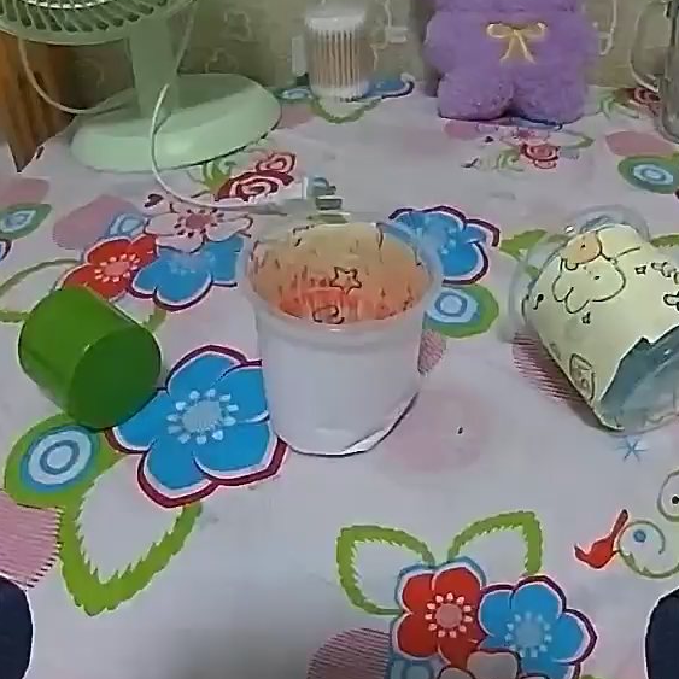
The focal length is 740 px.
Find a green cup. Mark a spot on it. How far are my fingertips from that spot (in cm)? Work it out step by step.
Where the fingertips would meet: pixel (331, 563), depth ~ 13.1 cm
Green cup: pixel (88, 355), depth ~ 29.7 cm
Forward = object depth - fingertip depth = 29.7 - 13.1 = 16.6 cm
Right of the fingertips ~ -10.1 cm
Down from the fingertips ~ -4.1 cm
Straight-line distance = sqrt(forward**2 + right**2 + down**2) = sqrt(16.6**2 + (-10.1)**2 + (-4.1)**2) = 19.9 cm
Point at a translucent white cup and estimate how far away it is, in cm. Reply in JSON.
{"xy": [339, 337], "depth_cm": 25.7}
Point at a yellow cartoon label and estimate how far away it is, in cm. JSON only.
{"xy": [625, 318], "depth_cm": 26.8}
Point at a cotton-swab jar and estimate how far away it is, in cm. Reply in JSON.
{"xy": [339, 50], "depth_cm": 58.3}
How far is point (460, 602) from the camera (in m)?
0.247
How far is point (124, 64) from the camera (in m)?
0.644
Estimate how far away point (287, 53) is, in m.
0.636
